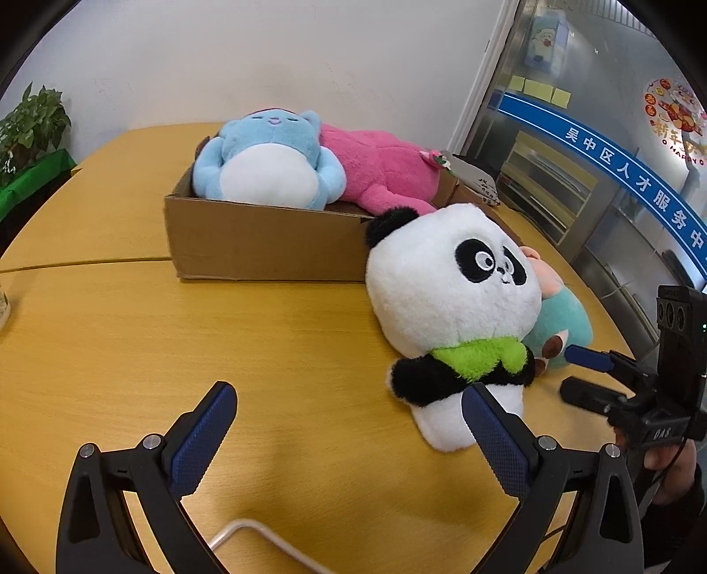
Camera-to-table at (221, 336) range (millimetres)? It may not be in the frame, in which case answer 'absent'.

204 millimetres

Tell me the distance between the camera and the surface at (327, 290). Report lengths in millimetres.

277 millimetres

